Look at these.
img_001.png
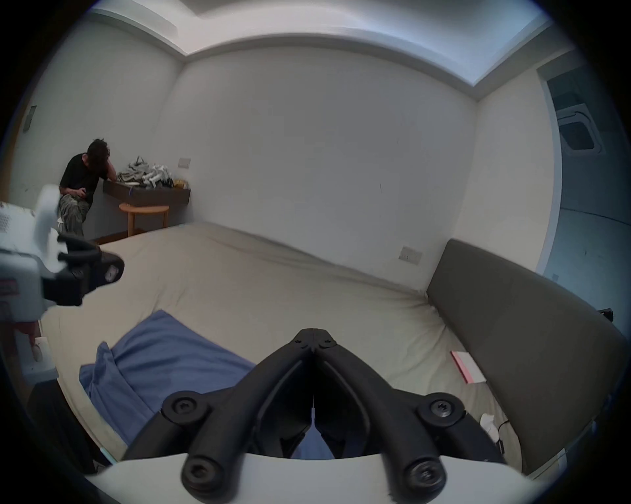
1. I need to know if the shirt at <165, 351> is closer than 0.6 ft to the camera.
no
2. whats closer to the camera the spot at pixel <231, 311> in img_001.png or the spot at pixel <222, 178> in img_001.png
spot at pixel <231, 311> in img_001.png
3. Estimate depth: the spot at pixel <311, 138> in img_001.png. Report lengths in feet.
4.0
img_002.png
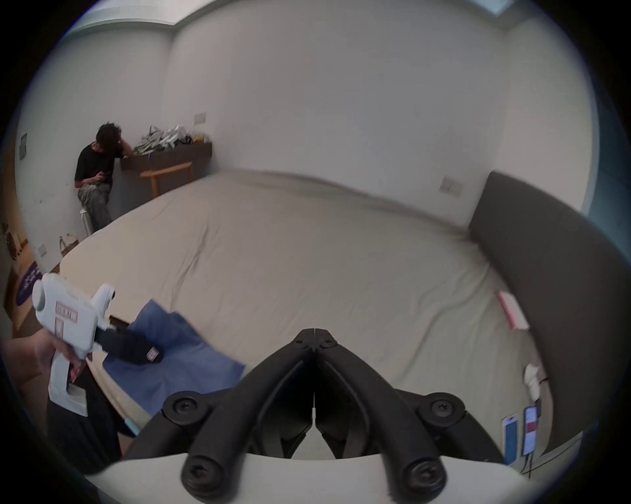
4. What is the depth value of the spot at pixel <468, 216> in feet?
3.5
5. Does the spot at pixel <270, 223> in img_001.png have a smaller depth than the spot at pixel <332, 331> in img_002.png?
no
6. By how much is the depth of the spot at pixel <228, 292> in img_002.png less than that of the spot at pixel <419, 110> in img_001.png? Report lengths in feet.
2.0
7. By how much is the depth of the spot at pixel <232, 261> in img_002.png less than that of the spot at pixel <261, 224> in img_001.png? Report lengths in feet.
3.0
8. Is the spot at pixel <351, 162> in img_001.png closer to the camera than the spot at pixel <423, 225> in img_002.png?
no
